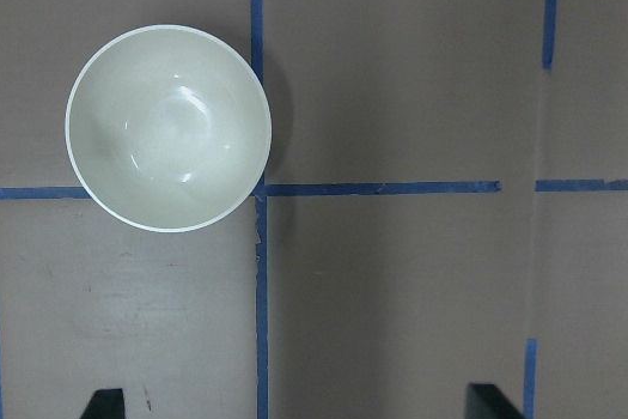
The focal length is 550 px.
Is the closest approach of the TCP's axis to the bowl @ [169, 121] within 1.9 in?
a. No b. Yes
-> a
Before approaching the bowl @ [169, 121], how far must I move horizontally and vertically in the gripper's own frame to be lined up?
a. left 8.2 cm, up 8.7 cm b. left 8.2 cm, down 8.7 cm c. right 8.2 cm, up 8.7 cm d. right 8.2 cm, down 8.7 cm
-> a
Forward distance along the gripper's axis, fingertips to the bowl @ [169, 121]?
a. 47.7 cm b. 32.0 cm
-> b
